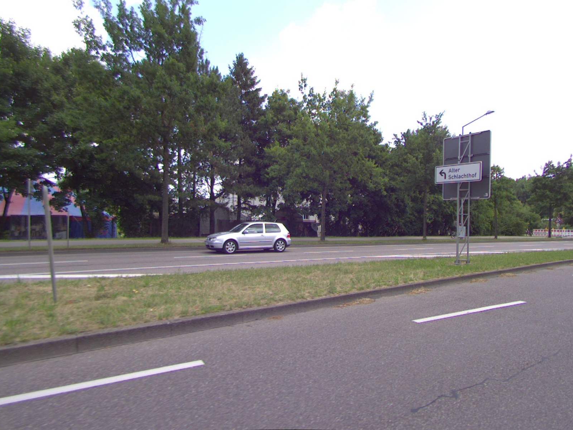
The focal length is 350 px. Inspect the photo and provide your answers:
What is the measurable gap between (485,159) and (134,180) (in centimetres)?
2695

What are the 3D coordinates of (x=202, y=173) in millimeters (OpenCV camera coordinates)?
(-6685, -3189, 28207)

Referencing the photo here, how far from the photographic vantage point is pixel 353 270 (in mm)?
8091

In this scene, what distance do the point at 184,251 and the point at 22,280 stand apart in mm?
8201

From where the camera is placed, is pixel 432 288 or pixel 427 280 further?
pixel 427 280

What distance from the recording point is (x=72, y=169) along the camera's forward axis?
30.3 m

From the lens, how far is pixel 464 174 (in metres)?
10.7

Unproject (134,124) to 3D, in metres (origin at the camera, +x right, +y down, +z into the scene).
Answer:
(-7.11, -4.07, 16.69)

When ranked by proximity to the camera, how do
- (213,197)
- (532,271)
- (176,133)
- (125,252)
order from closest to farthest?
(532,271), (125,252), (176,133), (213,197)

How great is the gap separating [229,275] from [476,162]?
8017mm

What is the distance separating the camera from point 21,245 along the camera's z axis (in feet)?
46.5

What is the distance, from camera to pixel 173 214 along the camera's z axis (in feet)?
97.2

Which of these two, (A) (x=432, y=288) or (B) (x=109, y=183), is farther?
(B) (x=109, y=183)

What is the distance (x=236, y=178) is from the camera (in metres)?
34.9

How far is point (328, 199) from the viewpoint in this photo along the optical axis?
105 ft

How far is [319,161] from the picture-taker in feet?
86.0

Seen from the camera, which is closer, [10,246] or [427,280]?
[427,280]

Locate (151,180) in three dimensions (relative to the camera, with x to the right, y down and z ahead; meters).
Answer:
(-10.48, -2.54, 27.49)

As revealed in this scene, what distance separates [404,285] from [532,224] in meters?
74.7

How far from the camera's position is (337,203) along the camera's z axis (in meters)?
31.6

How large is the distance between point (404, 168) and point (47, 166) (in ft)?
85.7

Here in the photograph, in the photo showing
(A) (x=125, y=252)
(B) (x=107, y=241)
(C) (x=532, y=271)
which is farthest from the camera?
(B) (x=107, y=241)

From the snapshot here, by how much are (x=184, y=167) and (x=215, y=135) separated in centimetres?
1217
